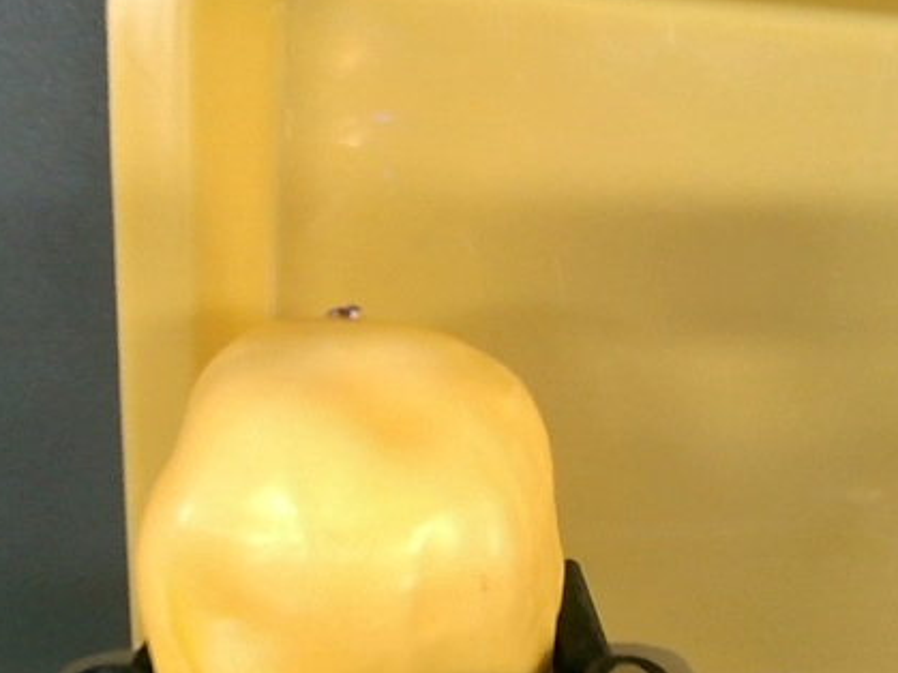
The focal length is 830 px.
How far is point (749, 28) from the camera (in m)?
0.166
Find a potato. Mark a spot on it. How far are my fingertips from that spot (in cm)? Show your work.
Where the fingertips would meet: at (389, 638), depth: about 16.4 cm
Potato: at (350, 541), depth: about 11.1 cm
Ahead = object depth - fingertip depth = 11.1 - 16.4 = -5.3 cm
Right of the fingertips: about -0.2 cm
Down from the fingertips: about -3.3 cm
Distance = sqrt(ahead^2 + right^2 + down^2) = sqrt((-5.3)^2 + (-0.2)^2 + (-3.3)^2) = 6.2 cm
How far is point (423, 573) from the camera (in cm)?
11.2
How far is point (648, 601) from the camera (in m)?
0.203
